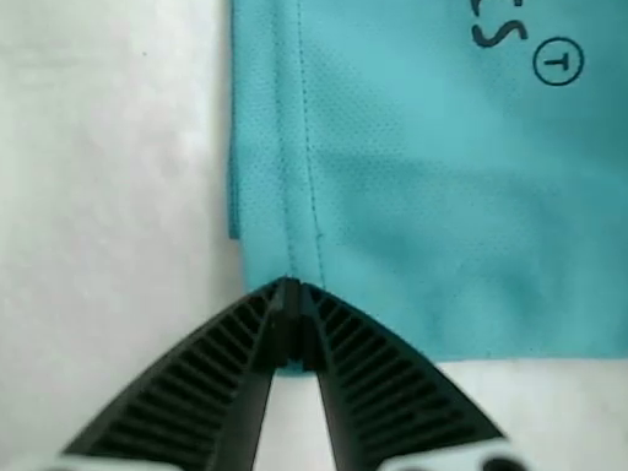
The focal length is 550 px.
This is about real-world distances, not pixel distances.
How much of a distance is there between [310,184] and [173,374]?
58mm

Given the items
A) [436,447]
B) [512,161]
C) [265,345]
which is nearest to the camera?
[436,447]

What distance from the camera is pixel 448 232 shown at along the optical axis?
133 millimetres

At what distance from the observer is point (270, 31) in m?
0.137

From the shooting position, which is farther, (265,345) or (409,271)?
(409,271)

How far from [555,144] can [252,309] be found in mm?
80

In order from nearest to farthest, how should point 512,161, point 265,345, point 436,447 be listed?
point 436,447 → point 265,345 → point 512,161

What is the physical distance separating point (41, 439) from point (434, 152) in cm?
12.4

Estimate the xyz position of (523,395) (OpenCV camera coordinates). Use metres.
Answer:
(0.050, 0.038, 0.133)

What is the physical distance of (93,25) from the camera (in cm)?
14.7

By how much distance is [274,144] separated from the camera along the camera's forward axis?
137mm

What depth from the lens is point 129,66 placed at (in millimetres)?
146

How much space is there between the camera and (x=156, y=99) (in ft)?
0.475

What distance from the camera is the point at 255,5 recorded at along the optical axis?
138 mm

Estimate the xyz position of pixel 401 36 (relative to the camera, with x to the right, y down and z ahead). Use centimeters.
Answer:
(2.2, -4.9, 13.5)

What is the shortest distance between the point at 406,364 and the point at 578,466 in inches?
2.59

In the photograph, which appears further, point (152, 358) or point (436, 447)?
point (152, 358)

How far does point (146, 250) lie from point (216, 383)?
6.1cm

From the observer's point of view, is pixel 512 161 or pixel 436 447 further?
pixel 512 161

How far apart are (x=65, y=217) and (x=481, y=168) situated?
0.107 m

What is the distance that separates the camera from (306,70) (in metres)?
0.136

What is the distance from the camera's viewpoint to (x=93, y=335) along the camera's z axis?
0.146 metres

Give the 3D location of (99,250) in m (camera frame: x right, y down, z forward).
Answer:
(-0.056, 0.004, 0.146)
